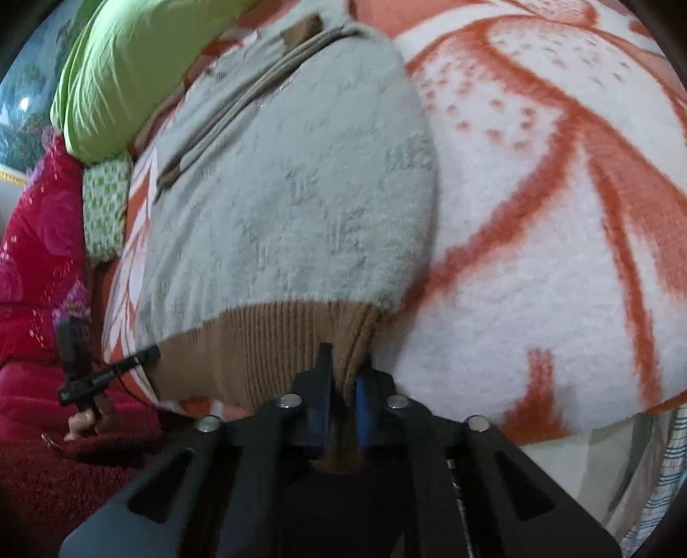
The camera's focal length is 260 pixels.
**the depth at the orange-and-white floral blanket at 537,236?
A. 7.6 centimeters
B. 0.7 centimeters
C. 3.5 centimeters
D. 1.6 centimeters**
A.

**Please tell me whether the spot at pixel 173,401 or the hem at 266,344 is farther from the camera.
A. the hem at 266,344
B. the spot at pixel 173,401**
B.

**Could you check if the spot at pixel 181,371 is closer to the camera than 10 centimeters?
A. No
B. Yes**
A.

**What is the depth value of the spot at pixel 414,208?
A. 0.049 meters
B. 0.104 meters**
B.

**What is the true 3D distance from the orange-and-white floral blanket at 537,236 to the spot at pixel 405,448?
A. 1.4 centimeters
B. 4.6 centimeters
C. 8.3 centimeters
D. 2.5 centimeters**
C.

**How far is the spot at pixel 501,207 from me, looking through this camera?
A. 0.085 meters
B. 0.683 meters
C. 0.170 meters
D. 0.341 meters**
A.

